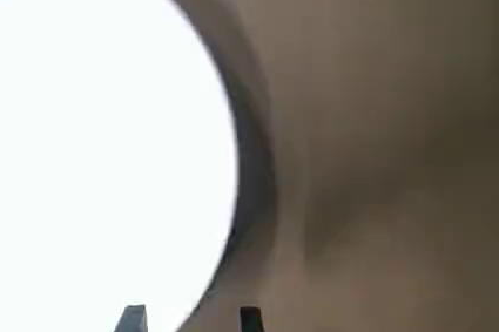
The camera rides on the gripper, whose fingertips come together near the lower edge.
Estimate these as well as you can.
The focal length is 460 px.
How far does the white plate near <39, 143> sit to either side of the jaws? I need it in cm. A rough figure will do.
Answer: left 6 centimetres
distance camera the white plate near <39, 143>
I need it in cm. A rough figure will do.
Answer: 18 centimetres
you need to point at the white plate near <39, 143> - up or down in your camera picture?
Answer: up
